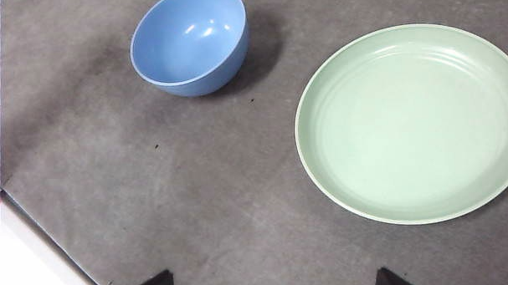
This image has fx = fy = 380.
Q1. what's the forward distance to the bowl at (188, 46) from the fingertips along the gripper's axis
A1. About 39.1 cm

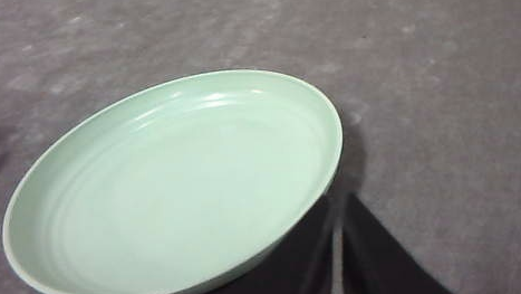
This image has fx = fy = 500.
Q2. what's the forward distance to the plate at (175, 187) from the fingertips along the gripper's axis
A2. About 17.0 cm

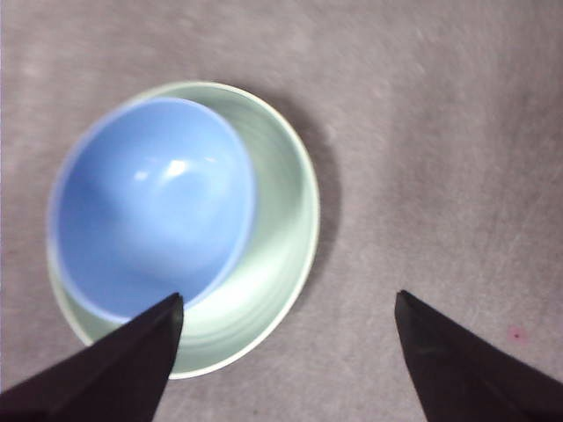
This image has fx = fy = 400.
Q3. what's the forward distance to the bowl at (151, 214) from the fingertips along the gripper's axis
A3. About 17.4 cm

